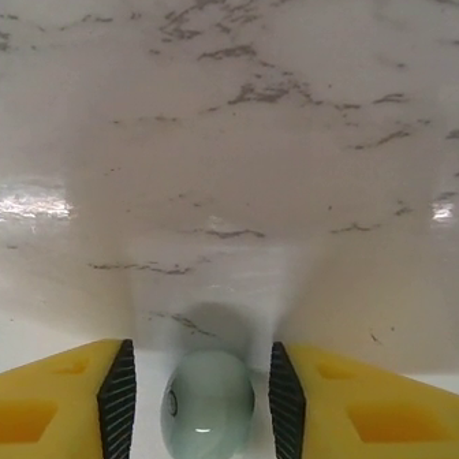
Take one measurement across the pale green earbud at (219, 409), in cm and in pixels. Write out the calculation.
Physical span ≈ 1.6 cm
Endpoints: (161, 409), (253, 409)
Span in pixels = 253 − 161 = 92 px
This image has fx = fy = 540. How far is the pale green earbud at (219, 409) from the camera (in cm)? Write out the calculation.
Depth = focal length × physical span ÷ span in pixels = 540 × 1.6 ÷ 92 = 9.4 cm
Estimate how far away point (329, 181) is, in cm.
7.6
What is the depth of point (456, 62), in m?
0.065
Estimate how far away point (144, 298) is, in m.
0.091
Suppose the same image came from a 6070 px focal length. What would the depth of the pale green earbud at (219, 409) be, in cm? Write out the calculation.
Depth = focal length × physical span ÷ span in pixels = 6070 × 1.6 ÷ 92 = 105.6 cm
